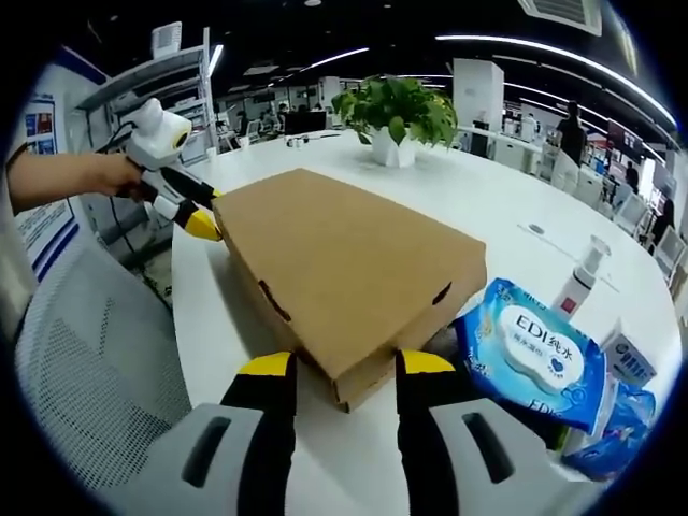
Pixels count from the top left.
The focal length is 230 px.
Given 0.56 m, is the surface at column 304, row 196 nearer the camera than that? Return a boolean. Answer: True
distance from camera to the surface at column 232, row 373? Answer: 0.170 m.
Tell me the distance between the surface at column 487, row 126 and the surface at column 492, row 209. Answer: 5.084 m.
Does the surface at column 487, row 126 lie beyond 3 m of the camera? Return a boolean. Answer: True
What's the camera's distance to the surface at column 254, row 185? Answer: 0.293 m.
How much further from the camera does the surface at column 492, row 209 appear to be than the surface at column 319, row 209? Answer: 0.199 m.
